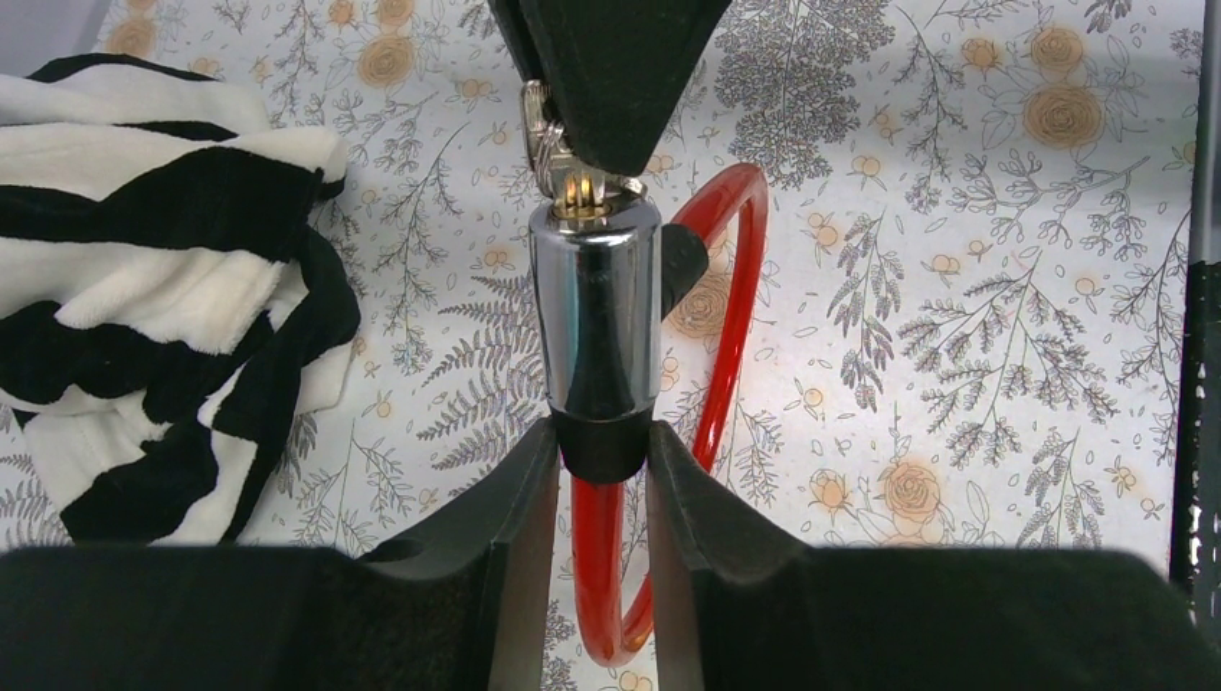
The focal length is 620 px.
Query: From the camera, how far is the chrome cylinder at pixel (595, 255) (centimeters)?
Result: Roughly 10.7 cm
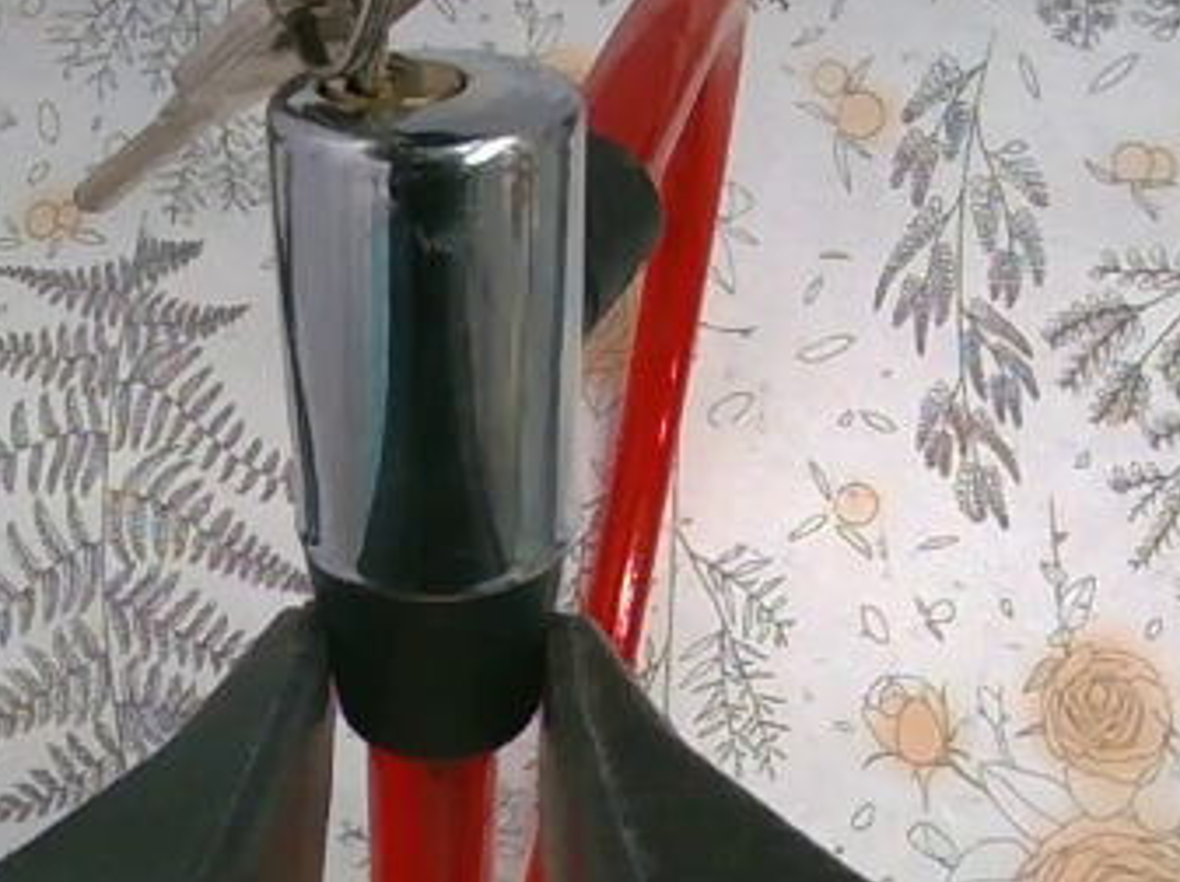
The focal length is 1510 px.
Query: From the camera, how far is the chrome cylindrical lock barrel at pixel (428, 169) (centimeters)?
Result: Roughly 10.7 cm
